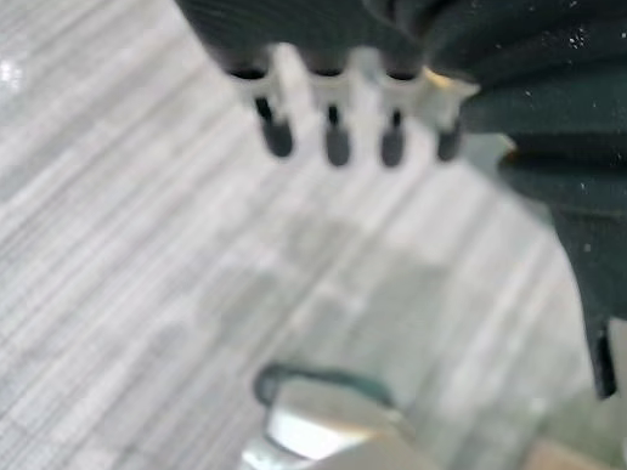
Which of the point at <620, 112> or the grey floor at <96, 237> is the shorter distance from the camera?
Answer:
the point at <620, 112>
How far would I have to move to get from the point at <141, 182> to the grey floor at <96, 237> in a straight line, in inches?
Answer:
4 inches
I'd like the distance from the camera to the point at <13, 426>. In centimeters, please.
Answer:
45 centimeters
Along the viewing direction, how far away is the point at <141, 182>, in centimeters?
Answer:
53 centimeters
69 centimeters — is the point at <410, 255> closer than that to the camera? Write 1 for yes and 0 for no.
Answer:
1
